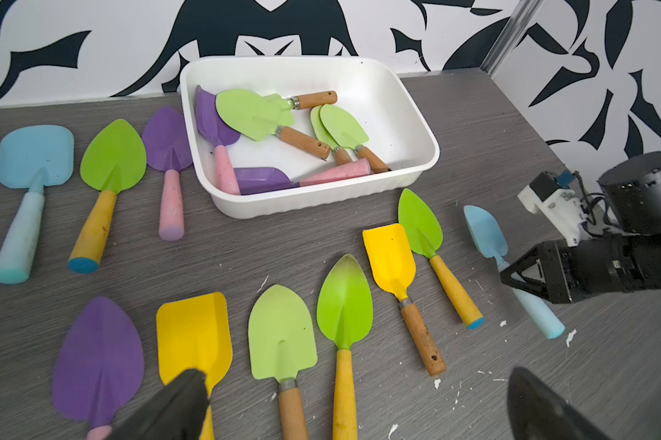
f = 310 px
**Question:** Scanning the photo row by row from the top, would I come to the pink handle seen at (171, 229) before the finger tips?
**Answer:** Yes

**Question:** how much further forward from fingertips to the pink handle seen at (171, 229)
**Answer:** 9.8 inches

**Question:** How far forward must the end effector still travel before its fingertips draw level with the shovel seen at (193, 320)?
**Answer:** 7.1 inches

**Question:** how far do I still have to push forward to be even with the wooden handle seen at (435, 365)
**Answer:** 7.2 inches

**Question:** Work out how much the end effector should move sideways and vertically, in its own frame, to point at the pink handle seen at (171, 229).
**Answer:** Left by 8.0 inches, then down by 3.5 inches

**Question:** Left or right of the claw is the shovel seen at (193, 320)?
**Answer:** Left

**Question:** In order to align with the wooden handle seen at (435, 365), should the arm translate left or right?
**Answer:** Right

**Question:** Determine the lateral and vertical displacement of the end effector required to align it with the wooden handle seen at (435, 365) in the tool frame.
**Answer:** Right by 3.9 inches, then down by 8.7 inches

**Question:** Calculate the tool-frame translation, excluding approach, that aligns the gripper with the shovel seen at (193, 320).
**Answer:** Left by 6.4 inches, then down by 6.0 inches

